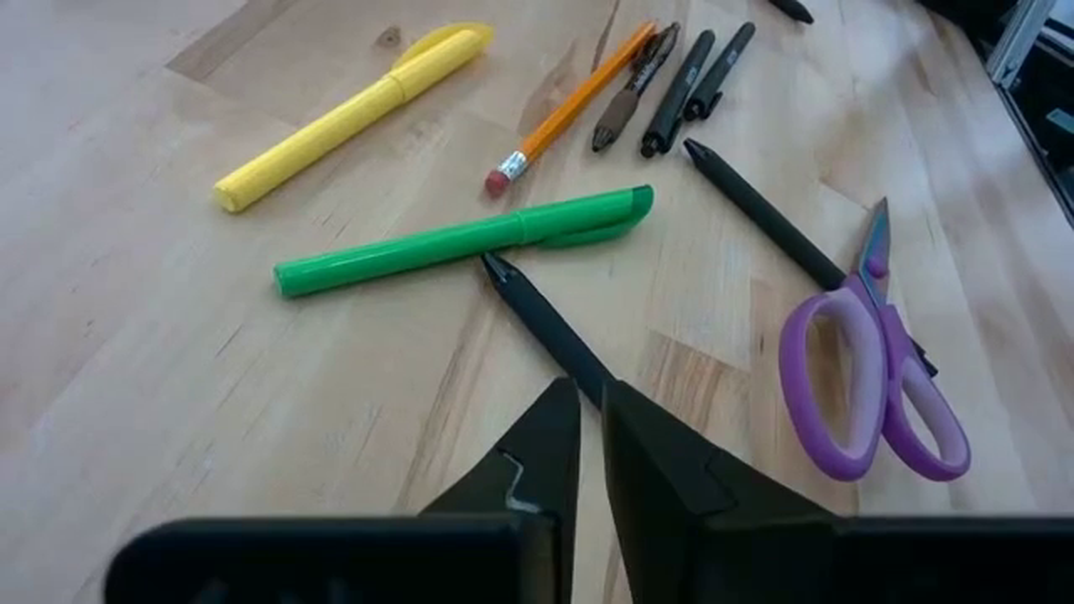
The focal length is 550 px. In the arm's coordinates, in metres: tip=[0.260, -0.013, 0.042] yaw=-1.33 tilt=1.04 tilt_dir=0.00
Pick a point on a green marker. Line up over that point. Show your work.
Green marker: at (462, 247)
Where the gripper would land: (515, 478)
Gap right in the image ≈ -0.023 m
Gap up in the image ≈ 0.064 m
Image right, in the arm's axes = (cos(yaw), sin(yaw)) = (cos(-1.33), sin(-1.33)) = (0.238, -0.971)
Image up, in the arm's axes = (-sin(yaw), cos(yaw)) = (0.971, 0.238)
Move = gap right × image right + gap up × image up = -0.023 × (0.238, -0.971) + 0.064 × (0.971, 0.238) = (0.057, 0.038) m
Target = tip + move = (0.260, -0.013) + (0.057, 0.038) = (0.317, 0.025) m
Length of the move = √(0.057² + 0.038²) = 0.069 m
Lined up before moving (within 0.02 m)? 0.069 ≥ 0.02, so no
